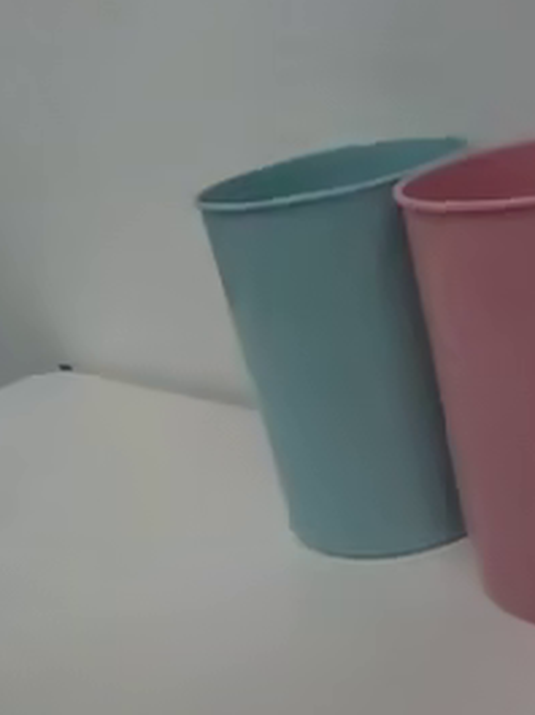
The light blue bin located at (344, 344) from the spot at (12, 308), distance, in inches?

30.2 in

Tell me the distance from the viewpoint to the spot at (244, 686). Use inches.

21.4 in

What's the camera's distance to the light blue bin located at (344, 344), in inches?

23.5 in

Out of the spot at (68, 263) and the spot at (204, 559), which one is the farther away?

The spot at (68, 263)

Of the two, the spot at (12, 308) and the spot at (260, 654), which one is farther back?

The spot at (12, 308)

